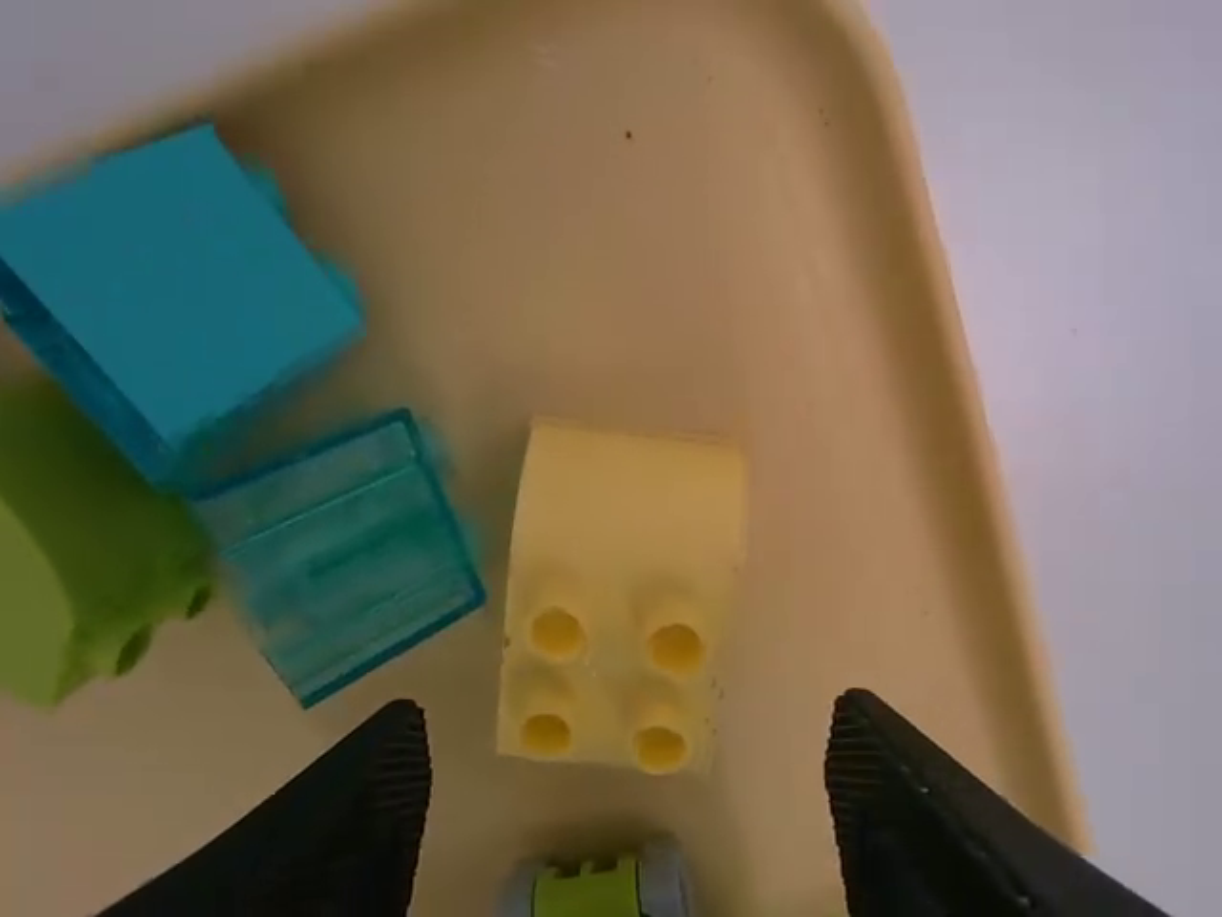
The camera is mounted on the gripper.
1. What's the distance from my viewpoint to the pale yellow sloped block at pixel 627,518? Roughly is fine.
10 cm.
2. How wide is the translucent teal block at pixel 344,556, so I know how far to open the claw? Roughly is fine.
3 cm.
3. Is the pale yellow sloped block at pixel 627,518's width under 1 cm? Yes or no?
No.
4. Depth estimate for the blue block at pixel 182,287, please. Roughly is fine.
9 cm.
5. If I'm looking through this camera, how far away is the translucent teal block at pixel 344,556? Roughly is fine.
11 cm.
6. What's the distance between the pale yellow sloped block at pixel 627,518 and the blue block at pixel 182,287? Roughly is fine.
6 cm.
